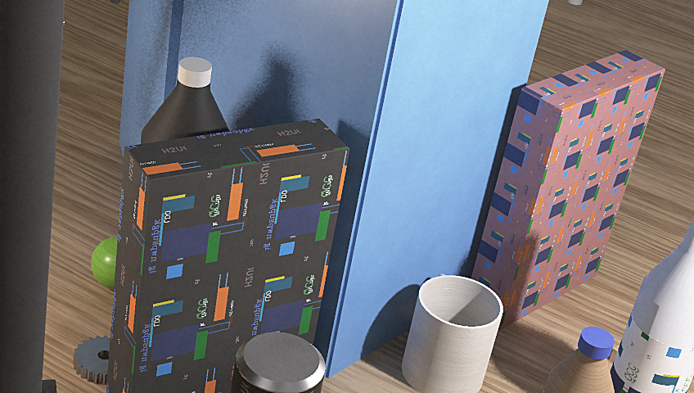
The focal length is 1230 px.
(1) how far is the box at x=219, y=250 from the mug at x=447, y=345 in real life
Tell me briefly.
Solution: About 280 mm, straight-line.
(2) For the spot at pixel x=228, y=183 and the mug at x=447, y=345, whose distance to the camera is larger? Answer in a sentence.
Solution: That's the mug at x=447, y=345.
(3) what is distance of the box at x=219, y=250 to the camera
Tell me briefly.
Solution: Around 1078 mm.
(4) How far from the camera would you say the spot at pixel x=155, y=24 is? Tell me briefly.
Solution: About 1326 mm.
(5) Need depth of the spot at pixel x=299, y=36 from the camera. Tell me briefly.
Solution: Around 1136 mm.
